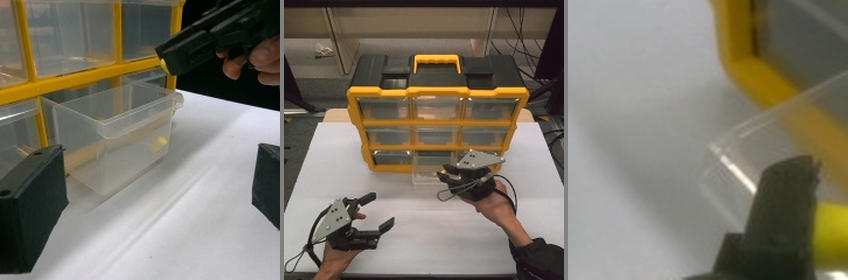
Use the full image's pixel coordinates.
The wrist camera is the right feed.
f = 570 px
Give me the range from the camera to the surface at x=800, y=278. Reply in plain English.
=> Roughly 7.1 centimeters.
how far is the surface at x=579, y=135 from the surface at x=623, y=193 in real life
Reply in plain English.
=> About 5.3 centimeters.
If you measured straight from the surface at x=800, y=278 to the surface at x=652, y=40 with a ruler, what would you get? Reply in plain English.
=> 34.2 centimeters or so.
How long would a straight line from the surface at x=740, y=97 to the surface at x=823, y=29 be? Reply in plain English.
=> They're about 9.9 centimeters apart.
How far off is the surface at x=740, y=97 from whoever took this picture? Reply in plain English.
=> Around 34.9 centimeters.
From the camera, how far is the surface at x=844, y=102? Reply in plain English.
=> The depth is 20.1 centimeters.
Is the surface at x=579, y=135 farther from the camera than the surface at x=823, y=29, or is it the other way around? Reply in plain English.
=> The surface at x=579, y=135, I'd say.
